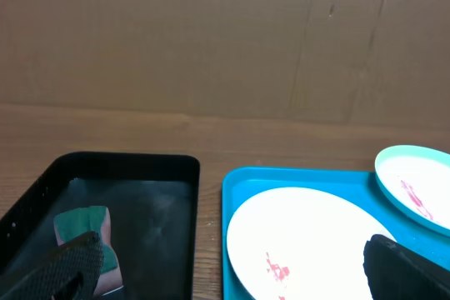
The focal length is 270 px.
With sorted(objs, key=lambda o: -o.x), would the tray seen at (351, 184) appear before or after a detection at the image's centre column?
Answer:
before
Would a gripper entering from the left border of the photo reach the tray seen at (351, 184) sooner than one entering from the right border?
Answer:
no
